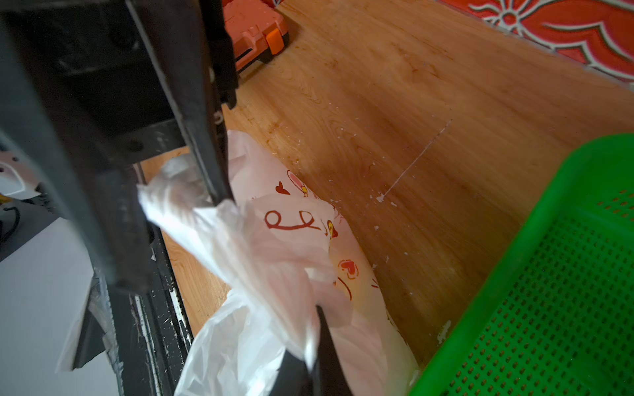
From the wrist camera, does the green basket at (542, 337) show up left or right of the gripper? Reply in plain English.
Confirmed: right.
Along the approach axis, how far is the green basket ahead of the jaws? (in m) Reply in plain English.
About 0.090 m.
Hand frame: the green basket's up/down offset from the tool axis? (in m) Reply in plain English.
About 0.151 m down.
